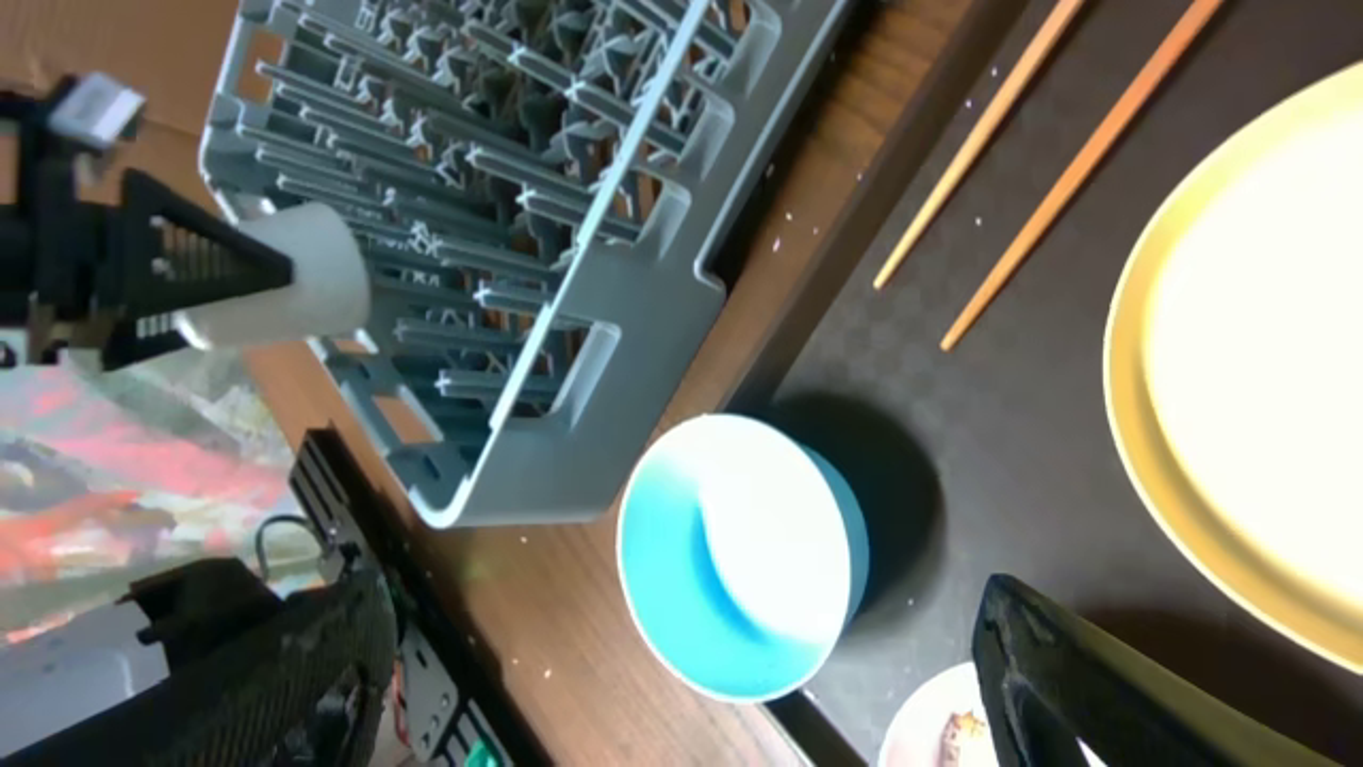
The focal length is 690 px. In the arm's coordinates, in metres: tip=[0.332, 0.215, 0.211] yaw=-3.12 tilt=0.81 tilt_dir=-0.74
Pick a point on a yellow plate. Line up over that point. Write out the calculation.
Yellow plate: pixel (1232, 354)
Going straight down, the gripper lands at: (1021, 514)
Gap right in the picture: about 0.067 m
Gap up in the picture: about 0.057 m
Picture right, in the arm's axes = (cos(yaw), sin(yaw)) = (cos(-3.12), sin(-3.12)) = (-1.000, -0.022)
Picture up, in the arm's axes = (-sin(yaw), cos(yaw)) = (0.022, -1.000)
Move = gap right * picture right + gap up * picture up = 0.067 * (-1.000, -0.022) + 0.057 * (0.022, -1.000) = (-0.066, -0.058) m
Target = tip + move = (0.332, 0.215) + (-0.066, -0.058) = (0.266, 0.157) m
Length of the move = sqrt((-0.066)^2 + (-0.058)^2) = 0.088 m
Lined up before moving (within 0.02 m)? 0.088 >= 0.02, so no
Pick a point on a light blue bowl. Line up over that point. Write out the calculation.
Light blue bowl: pixel (746, 563)
Going straight down, the gripper lands at: (1021, 514)
Gap right in the picture: about -0.125 m
Gap up in the picture: about -0.031 m
Picture right, in the arm's axes = (cos(yaw), sin(yaw)) = (cos(-3.12), sin(-3.12)) = (-1.000, -0.022)
Picture up, in the arm's axes = (-sin(yaw), cos(yaw)) = (0.022, -1.000)
Move = gap right * picture right + gap up * picture up = -0.125 * (-1.000, -0.022) + (-0.031) * (0.022, -1.000) = (0.124, 0.034) m
Target = tip + move = (0.332, 0.215) + (0.124, 0.034) = (0.456, 0.249) m
Length of the move = sqrt(0.124^2 + 0.034^2) = 0.129 m
Lined up before moving (within 0.02 m)? 0.129 >= 0.02, so no
